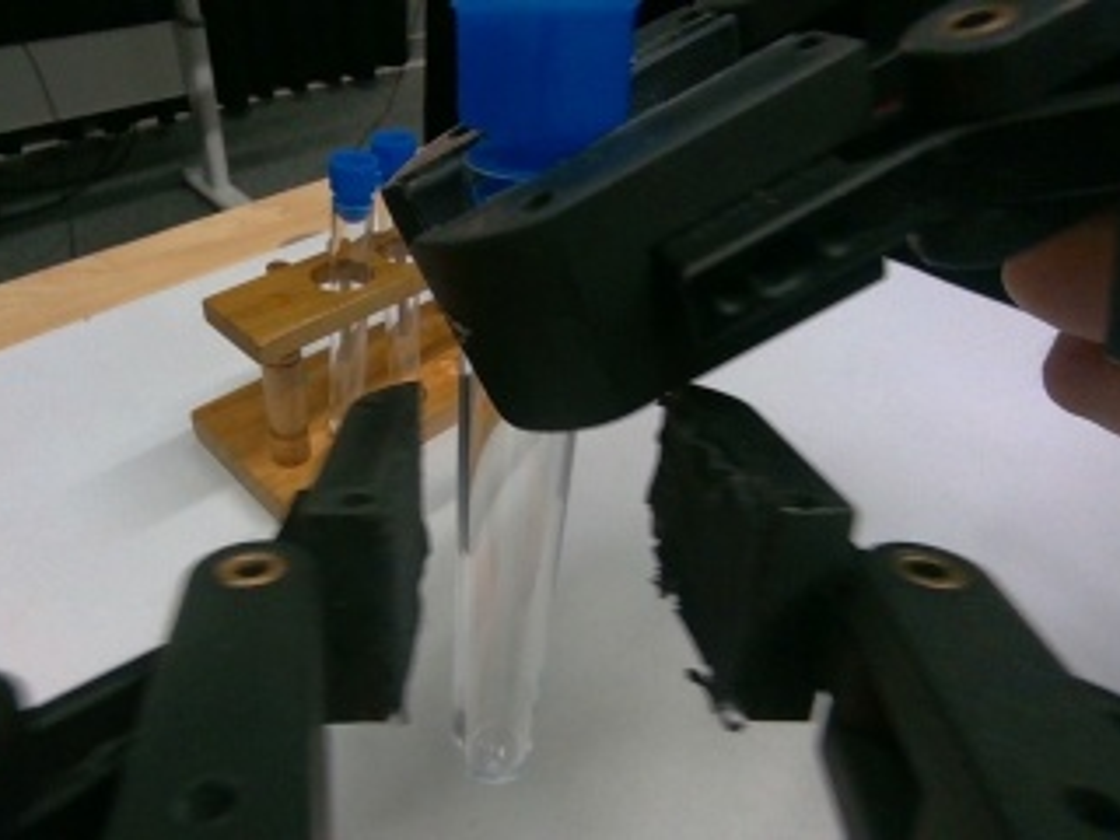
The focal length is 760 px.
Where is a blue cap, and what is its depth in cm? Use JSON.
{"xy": [540, 47], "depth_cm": 6.1}
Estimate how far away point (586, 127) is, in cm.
6.6
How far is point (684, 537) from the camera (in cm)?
8.9
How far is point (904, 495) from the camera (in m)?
0.324
